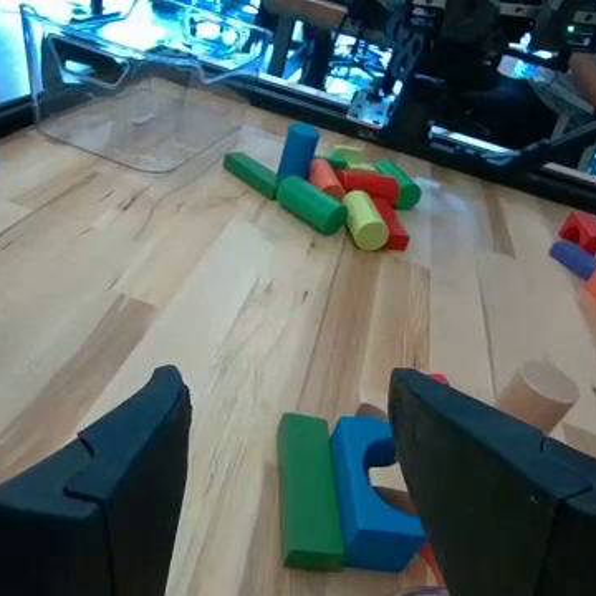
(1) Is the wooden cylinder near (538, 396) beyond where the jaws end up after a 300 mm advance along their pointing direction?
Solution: No.
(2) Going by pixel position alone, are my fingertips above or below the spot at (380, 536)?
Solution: Above.
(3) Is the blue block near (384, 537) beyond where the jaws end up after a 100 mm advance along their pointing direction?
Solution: No.
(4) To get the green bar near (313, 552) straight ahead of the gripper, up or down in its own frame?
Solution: down
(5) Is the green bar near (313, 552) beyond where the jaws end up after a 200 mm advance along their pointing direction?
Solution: No.
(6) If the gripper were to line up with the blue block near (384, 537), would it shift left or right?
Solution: right
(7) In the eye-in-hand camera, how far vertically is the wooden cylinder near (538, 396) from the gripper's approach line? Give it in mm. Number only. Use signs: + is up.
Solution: -77
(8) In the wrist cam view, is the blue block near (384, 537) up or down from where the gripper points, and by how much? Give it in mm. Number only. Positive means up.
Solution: -110
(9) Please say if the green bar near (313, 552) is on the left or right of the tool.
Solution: right
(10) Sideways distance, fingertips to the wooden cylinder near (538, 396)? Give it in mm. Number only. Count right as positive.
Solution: 137
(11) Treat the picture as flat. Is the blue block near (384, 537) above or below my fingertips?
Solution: Below.
